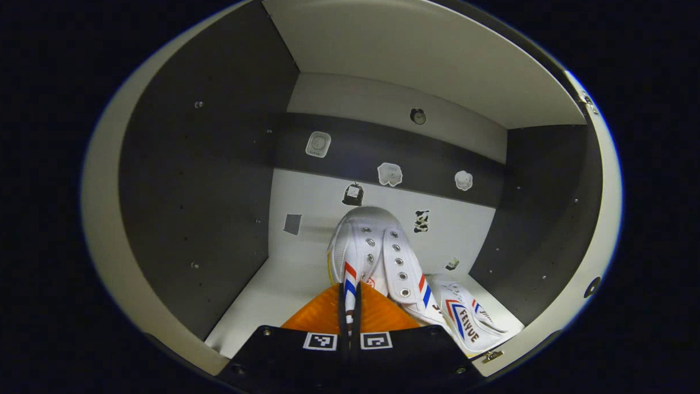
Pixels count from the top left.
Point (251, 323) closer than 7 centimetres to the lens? No.
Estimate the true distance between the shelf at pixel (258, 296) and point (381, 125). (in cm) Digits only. 36.1
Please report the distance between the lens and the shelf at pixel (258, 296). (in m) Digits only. 0.212
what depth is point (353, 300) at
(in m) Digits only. 0.104
